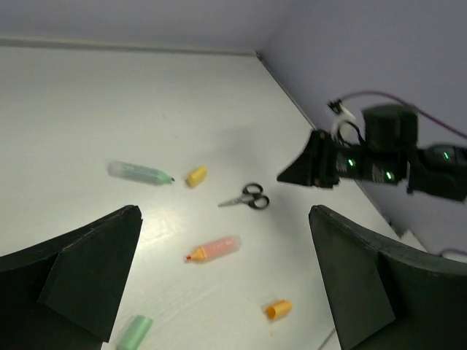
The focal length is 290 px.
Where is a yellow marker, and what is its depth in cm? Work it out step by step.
Pixel: (195, 178)
Edge pixels: (187, 183), (207, 169)
Size in pixels = √((207 - 187)² + (183 - 169)²) = 24 px
Actual size ≈ 4.5 cm
Depth = focal length · actual size / size in pixels = 290 · 4.5 / 24 = 54.4 cm
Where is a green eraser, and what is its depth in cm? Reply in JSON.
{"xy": [141, 324], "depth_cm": 34.0}
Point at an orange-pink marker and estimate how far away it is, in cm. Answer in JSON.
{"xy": [217, 248], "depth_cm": 45.8}
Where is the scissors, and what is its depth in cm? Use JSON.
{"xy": [252, 197], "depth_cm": 57.2}
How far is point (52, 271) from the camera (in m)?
0.08
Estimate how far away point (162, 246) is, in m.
0.43
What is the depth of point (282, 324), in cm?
45.5
